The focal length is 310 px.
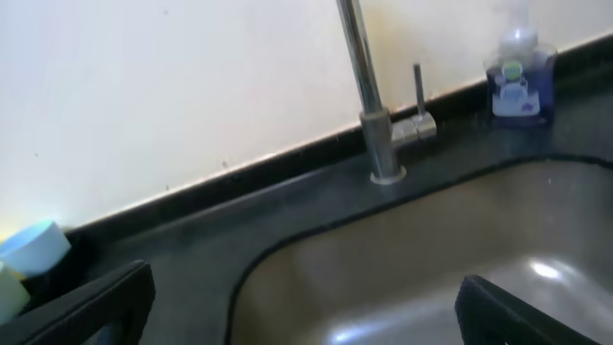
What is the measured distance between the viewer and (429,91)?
491mm

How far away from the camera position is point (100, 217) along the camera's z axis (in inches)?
19.82

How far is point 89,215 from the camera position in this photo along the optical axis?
0.500m

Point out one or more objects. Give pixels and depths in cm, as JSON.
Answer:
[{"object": "blue soap bottle", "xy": [519, 71], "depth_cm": 40.1}, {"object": "steel sink", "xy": [402, 259], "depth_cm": 40.8}, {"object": "faucet", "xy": [369, 96], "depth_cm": 37.2}]

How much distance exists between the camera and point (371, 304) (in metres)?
0.426

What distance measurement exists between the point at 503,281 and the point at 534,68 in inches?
10.95

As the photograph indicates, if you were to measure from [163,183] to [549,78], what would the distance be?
561 mm

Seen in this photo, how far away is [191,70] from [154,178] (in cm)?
17.8

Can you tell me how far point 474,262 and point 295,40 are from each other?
15.34 inches

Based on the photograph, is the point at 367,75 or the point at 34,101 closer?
the point at 367,75

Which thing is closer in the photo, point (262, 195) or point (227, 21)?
point (227, 21)

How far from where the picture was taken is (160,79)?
429 millimetres

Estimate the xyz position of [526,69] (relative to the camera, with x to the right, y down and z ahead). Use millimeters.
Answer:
(282, -135, 397)

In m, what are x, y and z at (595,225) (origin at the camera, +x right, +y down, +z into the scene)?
(0.323, 0.056, 0.346)

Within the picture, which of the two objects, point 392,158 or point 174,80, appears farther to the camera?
point 174,80

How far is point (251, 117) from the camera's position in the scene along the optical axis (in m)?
0.468

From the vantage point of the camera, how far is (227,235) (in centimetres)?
42.6

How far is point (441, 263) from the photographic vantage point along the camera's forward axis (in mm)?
419
